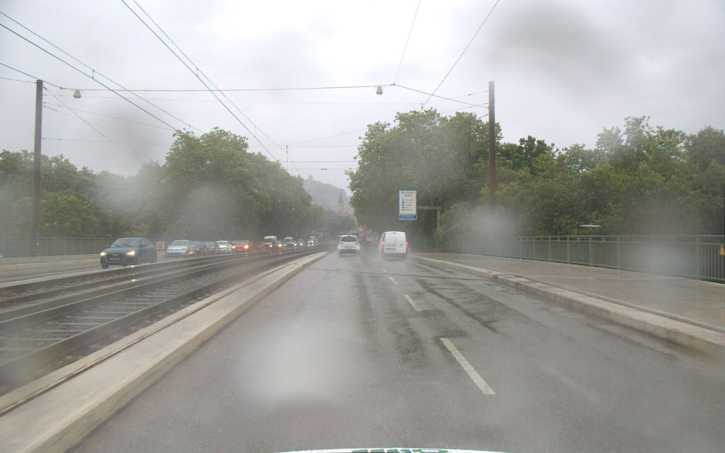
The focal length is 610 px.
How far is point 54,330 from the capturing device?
8876 millimetres

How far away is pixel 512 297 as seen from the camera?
46.5ft

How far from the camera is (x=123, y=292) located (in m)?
12.7

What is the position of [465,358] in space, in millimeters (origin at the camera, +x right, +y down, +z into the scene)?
(1117, 1503, 7061)

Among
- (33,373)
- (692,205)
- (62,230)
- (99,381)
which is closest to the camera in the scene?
(99,381)

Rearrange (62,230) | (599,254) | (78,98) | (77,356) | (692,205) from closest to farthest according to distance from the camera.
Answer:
1. (77,356)
2. (599,254)
3. (78,98)
4. (692,205)
5. (62,230)

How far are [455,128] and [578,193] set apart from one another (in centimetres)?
2221

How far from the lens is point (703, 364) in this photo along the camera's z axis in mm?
6955

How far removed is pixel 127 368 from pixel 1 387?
113 centimetres

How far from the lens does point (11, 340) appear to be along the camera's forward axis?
26.6ft

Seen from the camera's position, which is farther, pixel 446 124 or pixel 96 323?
pixel 446 124

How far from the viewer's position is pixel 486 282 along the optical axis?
18.6 meters

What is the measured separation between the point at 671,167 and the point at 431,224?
25870 millimetres

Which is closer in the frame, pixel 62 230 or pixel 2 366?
pixel 2 366

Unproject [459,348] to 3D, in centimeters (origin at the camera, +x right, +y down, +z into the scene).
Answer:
(117, 154, 783)

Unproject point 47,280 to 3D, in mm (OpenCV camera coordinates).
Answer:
(-9157, 1556, 17377)

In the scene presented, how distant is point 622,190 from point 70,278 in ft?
137

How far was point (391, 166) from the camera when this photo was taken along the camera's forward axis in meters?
68.5

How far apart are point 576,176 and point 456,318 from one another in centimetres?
5072

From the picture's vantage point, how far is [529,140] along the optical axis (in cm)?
6676

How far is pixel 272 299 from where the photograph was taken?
12.8 meters

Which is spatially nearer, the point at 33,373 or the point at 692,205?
the point at 33,373

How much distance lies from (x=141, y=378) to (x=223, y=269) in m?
17.0
